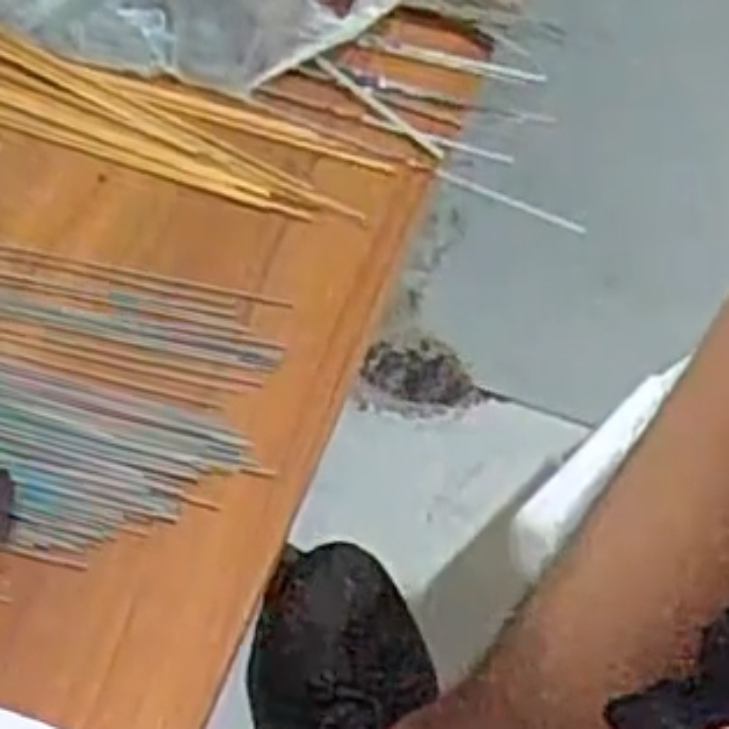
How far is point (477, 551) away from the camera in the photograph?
874mm

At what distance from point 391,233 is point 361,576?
9.83 inches

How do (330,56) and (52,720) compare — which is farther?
(330,56)

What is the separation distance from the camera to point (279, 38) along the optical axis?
2.151ft

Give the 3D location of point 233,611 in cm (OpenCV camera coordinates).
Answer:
(-5.1, 9.5, 50.5)

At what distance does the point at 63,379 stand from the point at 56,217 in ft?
0.310

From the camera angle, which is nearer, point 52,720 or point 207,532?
point 52,720

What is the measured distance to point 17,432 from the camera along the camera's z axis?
1.776 ft

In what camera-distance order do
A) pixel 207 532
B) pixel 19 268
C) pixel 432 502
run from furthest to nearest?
pixel 432 502 > pixel 19 268 > pixel 207 532

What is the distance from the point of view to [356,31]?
672 millimetres

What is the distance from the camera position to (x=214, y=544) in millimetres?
520

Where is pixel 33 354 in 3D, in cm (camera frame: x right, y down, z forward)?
(-14.4, -0.5, 56.6)

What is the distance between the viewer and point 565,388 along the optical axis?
1033 millimetres

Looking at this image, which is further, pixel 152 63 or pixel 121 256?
pixel 152 63

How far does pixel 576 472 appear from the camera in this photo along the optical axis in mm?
776

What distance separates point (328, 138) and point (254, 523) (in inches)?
8.74

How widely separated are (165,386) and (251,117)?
16.9 centimetres

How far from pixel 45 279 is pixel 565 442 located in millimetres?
459

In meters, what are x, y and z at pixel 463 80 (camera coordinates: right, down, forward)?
(0.051, -0.148, 0.692)

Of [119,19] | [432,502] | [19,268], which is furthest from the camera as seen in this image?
[432,502]

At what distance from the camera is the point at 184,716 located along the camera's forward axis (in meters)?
0.473

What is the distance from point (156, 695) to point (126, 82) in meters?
0.328

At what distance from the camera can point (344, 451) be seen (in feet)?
2.889
